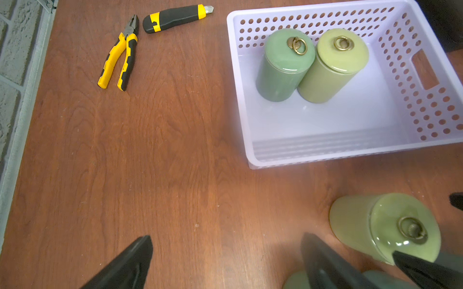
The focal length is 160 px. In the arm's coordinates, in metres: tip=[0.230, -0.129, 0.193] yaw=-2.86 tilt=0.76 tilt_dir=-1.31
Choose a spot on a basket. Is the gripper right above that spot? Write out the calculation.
Basket: pixel (396, 109)
Going straight down, the gripper lands at: (225, 214)
Gap right in the picture ~ 0.338 m
Gap up in the picture ~ 0.182 m
Picture right, in the arm's axes = (cos(yaw), sin(yaw)) = (cos(-2.86), sin(-2.86)) = (-0.961, -0.278)
Picture up, in the arm's axes = (-sin(yaw), cos(yaw)) = (0.278, -0.961)
Move = gap right * picture right + gap up * picture up = 0.338 * (-0.961, -0.278) + 0.182 * (0.278, -0.961) = (-0.274, -0.269) m
Goal = tip + move = (0.230, -0.129) + (-0.274, -0.269) = (-0.044, -0.398) m
Length of the move = sqrt((-0.274)**2 + (-0.269)**2) = 0.384 m
Lined up (within 0.02 m)? 0.384 >= 0.02, so no
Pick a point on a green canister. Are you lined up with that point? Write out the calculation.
Green canister: pixel (290, 48)
Going straight down, the gripper lands at: (225, 214)
Gap right in the picture ~ 0.096 m
Gap up in the picture ~ 0.226 m
Picture right, in the arm's axes = (cos(yaw), sin(yaw)) = (cos(-2.86), sin(-2.86)) = (-0.961, -0.278)
Picture up, in the arm's axes = (-sin(yaw), cos(yaw)) = (0.278, -0.961)
Move = gap right * picture right + gap up * picture up = 0.096 * (-0.961, -0.278) + 0.226 * (0.278, -0.961) = (-0.029, -0.244) m
Goal = tip + move = (0.230, -0.129) + (-0.029, -0.244) = (0.201, -0.373) m
Length of the move = sqrt((-0.029)**2 + (-0.244)**2) = 0.246 m
Lined up (within 0.02 m)? 0.246 >= 0.02, so no
